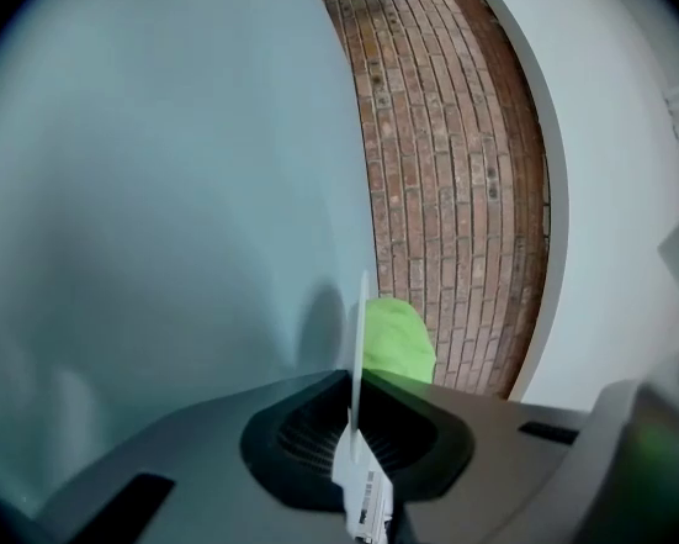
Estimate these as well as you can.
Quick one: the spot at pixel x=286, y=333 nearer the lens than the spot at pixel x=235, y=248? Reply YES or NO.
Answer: NO
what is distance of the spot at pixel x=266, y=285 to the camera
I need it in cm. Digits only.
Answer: 11.2
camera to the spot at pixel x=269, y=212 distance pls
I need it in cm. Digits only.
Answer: 11.7
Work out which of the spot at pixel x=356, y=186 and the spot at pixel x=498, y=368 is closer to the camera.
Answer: spot at pixel x=356, y=186
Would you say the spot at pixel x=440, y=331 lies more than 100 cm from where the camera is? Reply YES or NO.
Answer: NO
